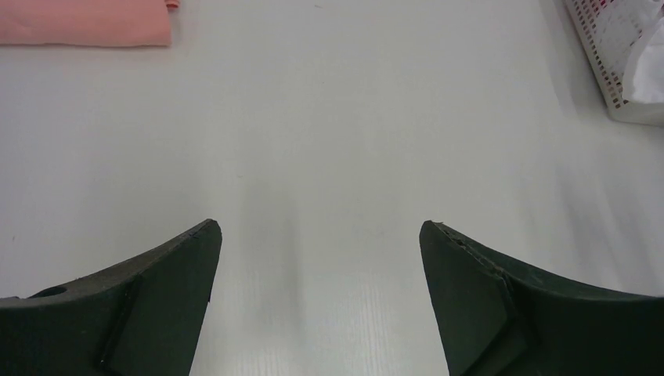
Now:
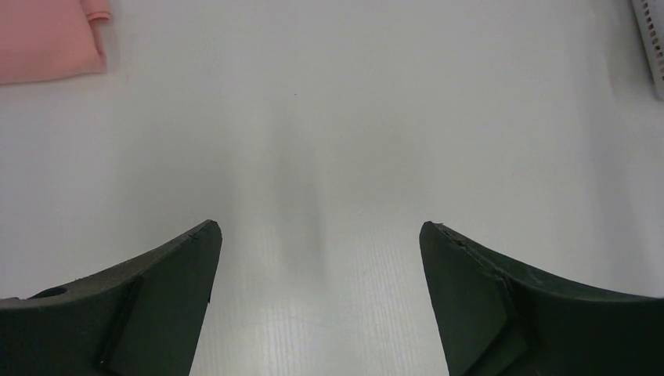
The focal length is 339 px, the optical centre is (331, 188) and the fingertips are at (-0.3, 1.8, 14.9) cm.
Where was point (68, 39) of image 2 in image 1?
[148, 14]
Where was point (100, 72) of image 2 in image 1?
[167, 46]
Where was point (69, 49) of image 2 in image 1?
[146, 22]
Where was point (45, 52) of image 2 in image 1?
[128, 22]
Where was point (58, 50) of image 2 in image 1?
[138, 21]
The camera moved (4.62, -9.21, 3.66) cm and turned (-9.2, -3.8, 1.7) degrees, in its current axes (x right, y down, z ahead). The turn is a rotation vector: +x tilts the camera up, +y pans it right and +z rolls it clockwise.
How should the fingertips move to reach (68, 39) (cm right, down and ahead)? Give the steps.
Same point in image 1: (148, 14)
Lens distortion: small
With the camera's turn undone = (148, 14) rotated by (9.2, 3.8, -1.7) degrees = (153, -48)
Parallax in y = -48 - 39 = -87 px
Pixels from centre = -48 - 188 = -236 px
Depth = (focal length * move down - pixels from centre * move ahead) / parallax = (339 * (-9.21) - (-236) * 3.66) / (-87) = (-3122.19 - (-863.76)) / (-87) = -2258.43 / (-87) = 26.0 cm
Right of the camera: about -20.5 cm
Down from the camera: about -11.6 cm
From the fingertips = (right, down, depth) - fingertips = (-20.5, -11.6, 26.0) - (-0.3, 1.8, 14.9) = (-20.2, -13.4, 11.1) cm
If I closed now, would that point be between the fingertips? no
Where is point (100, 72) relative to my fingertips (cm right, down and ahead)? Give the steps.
Same point in image 1: (167, 46)
Lens distortion: small
With the camera's turn undone = (167, 46) rotated by (9.2, 3.8, -1.7) degrees = (177, -12)
Parallax in y = -12 - 72 = -84 px
Pixels from centre = -12 - 188 = -200 px
Depth = (focal length * move down - pixels from centre * move ahead) / parallax = (339 * (-9.21) - (-200) * 3.66) / (-84) = (-3122.19 - (-732)) / (-84) = -2390.19 / (-84) = 28.5 cm
Right of the camera: about -19.7 cm
Down from the camera: about -9.9 cm
From the fingertips = (right, down, depth) - fingertips = (-19.7, -9.9, 28.5) - (-0.3, 1.8, 14.9) = (-19.4, -11.7, 13.6) cm
If I closed now, would that point be between the fingertips? no
